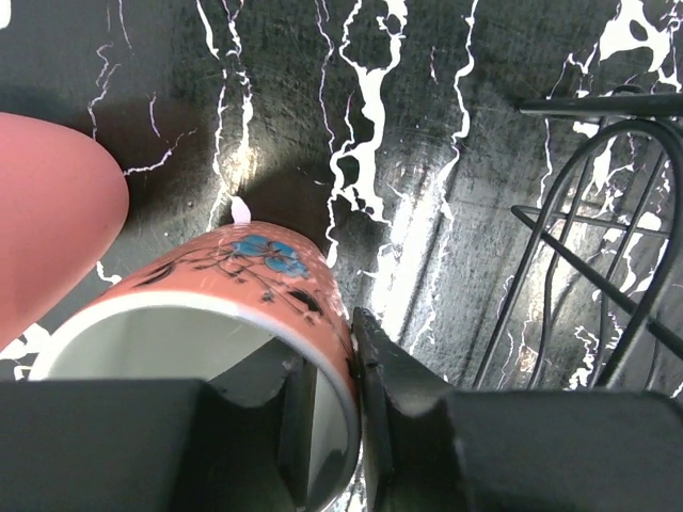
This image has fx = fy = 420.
(1) fingertips to the terracotta cup at (62, 189), forward component along the approach axis only?
Solution: 20 mm
(2) What distance lies between the terracotta mug at (242, 285) and the tips of the gripper?
Solution: 56 mm
(3) teleop check: sideways distance from claw to the terracotta cup at (62, 189)?
Solution: left: 88 mm
